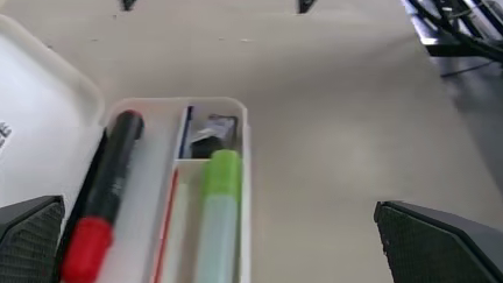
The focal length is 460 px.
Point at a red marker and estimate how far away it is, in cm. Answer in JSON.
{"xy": [91, 240], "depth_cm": 22.1}
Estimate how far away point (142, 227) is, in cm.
24.1
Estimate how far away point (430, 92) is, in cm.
30.9
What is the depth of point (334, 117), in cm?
29.5
